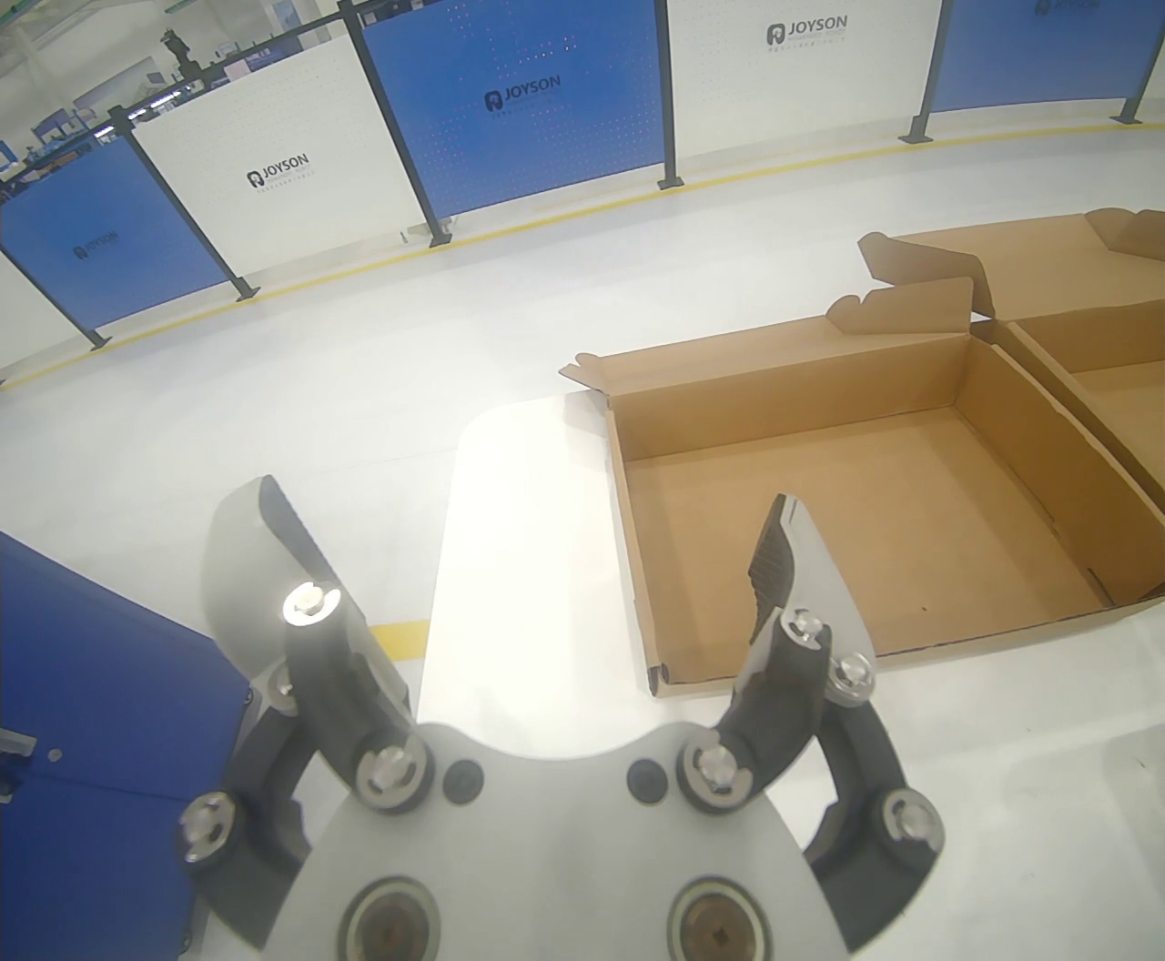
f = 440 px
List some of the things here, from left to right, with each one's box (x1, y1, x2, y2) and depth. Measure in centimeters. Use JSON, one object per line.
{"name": "white partition panel", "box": [137, 36, 423, 275], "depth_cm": 240.8}
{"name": "blue partition panel", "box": [365, 0, 664, 217], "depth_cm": 225.7}
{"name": "open cardboard box", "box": [562, 278, 1165, 693], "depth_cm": 32.2}
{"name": "white partition panel", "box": [668, 0, 940, 157], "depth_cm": 217.7}

